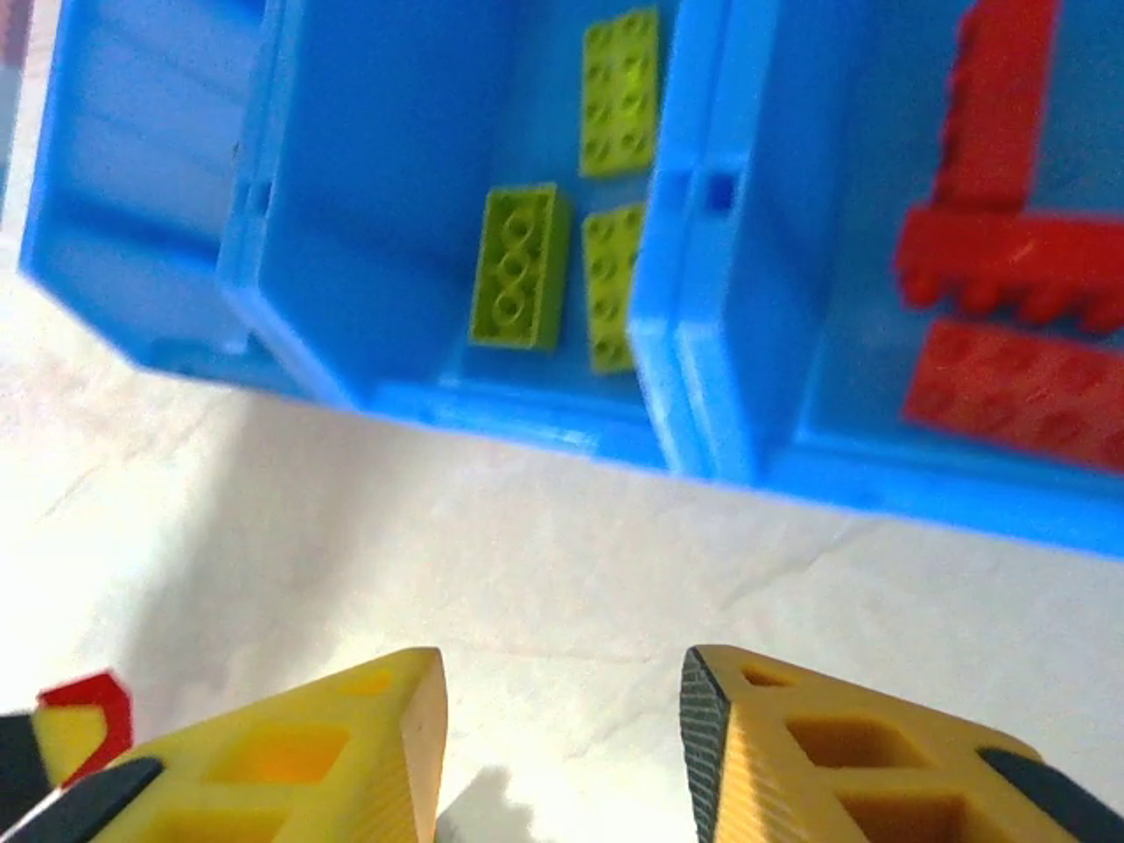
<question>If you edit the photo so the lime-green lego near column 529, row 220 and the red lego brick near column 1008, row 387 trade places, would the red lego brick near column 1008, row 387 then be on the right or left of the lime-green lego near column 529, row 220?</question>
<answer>left</answer>
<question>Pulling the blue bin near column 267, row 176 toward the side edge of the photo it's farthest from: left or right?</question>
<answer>right</answer>
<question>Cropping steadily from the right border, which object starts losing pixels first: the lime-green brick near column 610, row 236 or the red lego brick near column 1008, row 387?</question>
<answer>the red lego brick</answer>
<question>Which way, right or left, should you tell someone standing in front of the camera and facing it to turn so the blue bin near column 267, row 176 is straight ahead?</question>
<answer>right</answer>
